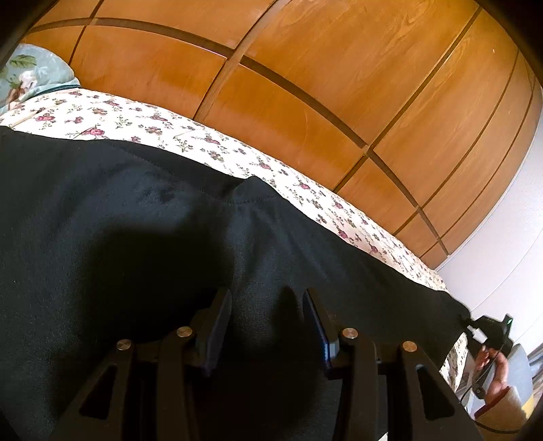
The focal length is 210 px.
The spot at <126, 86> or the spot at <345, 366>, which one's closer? The spot at <345, 366>
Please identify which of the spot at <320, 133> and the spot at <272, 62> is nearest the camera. The spot at <272, 62>
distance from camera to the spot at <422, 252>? 33.9 in
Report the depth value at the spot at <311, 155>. 18.3 in
